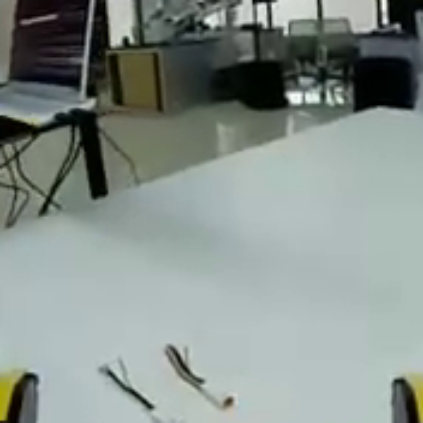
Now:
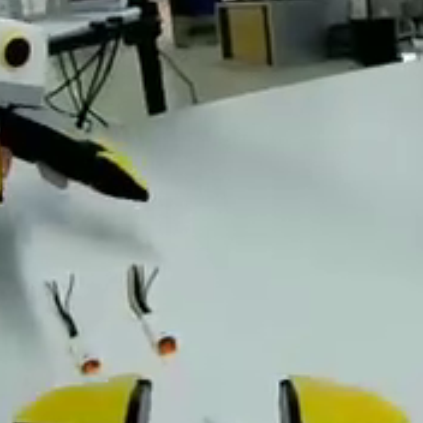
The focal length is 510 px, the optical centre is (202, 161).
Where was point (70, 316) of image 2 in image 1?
[137, 391]
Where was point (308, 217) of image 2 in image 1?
[287, 289]
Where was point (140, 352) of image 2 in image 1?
[206, 409]
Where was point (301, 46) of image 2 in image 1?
[190, 91]
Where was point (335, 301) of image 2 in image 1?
[331, 353]
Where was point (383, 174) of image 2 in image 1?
[332, 245]
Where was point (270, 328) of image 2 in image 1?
[294, 378]
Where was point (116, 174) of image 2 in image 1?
moved
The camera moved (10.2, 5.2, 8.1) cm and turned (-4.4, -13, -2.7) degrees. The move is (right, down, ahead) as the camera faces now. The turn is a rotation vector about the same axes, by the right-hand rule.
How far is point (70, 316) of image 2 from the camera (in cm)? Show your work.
In image 1: (137, 391)
Lens distortion: too large to triangulate
Estimated depth ≈ 28.2 cm
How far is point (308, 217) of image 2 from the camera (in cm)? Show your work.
In image 1: (287, 289)
Lens distortion: too large to triangulate
Estimated depth ≈ 36.9 cm
